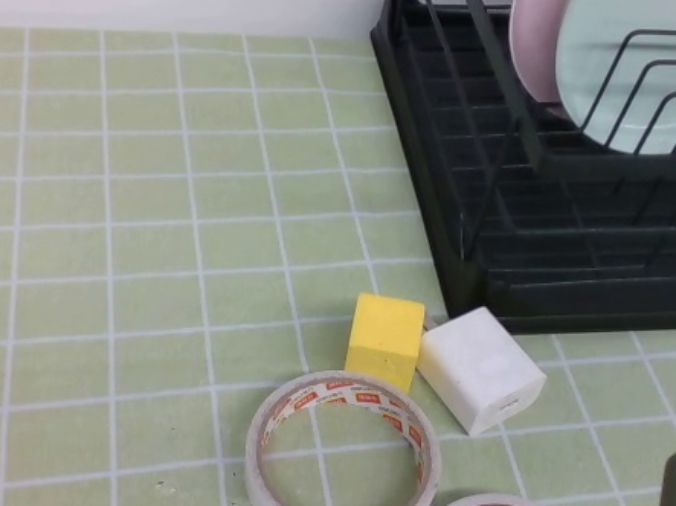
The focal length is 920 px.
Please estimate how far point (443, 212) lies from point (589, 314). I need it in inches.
4.2
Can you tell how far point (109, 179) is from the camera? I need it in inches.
22.7
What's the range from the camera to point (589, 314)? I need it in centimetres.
52.2
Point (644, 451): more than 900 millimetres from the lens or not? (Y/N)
N.
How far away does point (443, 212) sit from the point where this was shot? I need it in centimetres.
55.9
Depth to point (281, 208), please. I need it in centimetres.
57.6
